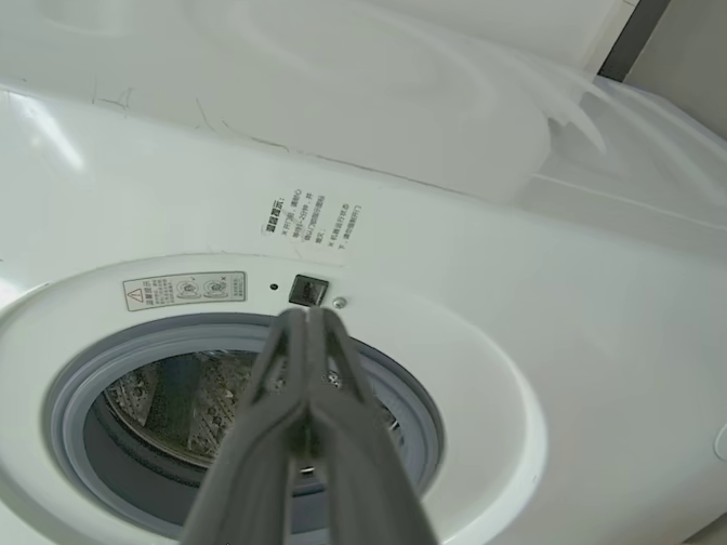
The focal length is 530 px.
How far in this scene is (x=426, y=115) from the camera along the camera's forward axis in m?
0.385

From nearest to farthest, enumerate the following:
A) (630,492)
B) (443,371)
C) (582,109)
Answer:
(443,371) → (630,492) → (582,109)

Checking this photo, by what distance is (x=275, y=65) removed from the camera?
0.368 m

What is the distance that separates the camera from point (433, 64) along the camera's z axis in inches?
21.01

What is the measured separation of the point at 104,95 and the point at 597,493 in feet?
1.636

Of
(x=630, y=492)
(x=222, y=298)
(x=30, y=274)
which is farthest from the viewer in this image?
(x=630, y=492)

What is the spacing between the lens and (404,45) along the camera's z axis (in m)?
0.564

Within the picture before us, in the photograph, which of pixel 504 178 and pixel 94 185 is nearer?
pixel 94 185

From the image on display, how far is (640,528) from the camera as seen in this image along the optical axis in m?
0.534

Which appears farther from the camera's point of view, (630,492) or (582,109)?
(582,109)

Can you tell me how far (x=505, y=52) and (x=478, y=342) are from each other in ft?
1.703

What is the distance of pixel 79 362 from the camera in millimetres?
370

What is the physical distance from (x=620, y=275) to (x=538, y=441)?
0.174 m

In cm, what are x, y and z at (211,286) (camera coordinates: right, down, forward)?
(-9.9, 0.8, 33.6)

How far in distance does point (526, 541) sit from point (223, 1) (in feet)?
1.934

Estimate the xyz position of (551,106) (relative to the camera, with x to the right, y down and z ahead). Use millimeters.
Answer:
(182, -163, 550)

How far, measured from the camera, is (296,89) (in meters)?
0.344

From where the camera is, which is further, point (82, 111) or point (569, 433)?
point (569, 433)

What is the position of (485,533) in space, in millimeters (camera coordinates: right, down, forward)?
(119, 257, 526)

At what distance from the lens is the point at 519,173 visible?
13.78 inches

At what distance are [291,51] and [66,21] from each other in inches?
6.47

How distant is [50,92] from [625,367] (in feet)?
1.283

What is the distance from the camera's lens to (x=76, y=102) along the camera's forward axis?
24.3 cm
